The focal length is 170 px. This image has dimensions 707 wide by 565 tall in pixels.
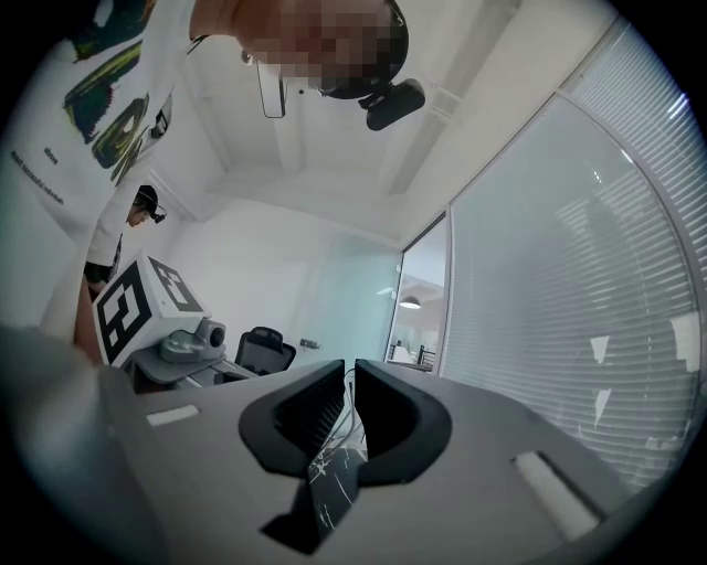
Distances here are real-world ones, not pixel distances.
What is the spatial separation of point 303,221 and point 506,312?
1.940 meters

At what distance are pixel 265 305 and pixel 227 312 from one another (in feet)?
1.493

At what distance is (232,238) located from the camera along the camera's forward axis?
165.7 cm

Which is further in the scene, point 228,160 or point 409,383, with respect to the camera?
point 228,160

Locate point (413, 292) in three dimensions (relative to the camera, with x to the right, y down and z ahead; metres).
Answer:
(1.149, 0.246, 3.058)

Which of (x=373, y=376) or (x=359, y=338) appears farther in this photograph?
(x=359, y=338)

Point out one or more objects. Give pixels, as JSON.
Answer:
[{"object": "glasses", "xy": [348, 401]}]

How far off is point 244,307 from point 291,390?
186.0 cm

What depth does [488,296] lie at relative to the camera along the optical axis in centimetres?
64.1

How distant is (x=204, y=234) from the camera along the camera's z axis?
63.44 inches

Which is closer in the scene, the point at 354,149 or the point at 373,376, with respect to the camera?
the point at 373,376

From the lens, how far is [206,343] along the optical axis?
0.326 ft

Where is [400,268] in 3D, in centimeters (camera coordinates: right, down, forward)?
(54.0, -13.1, 186.4)

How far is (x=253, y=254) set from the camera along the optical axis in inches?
65.52

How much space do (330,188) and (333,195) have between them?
4.64 inches

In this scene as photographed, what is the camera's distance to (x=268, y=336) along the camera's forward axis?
4.358 ft

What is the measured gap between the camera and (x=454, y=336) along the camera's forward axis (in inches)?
31.63

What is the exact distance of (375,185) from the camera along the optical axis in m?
1.973
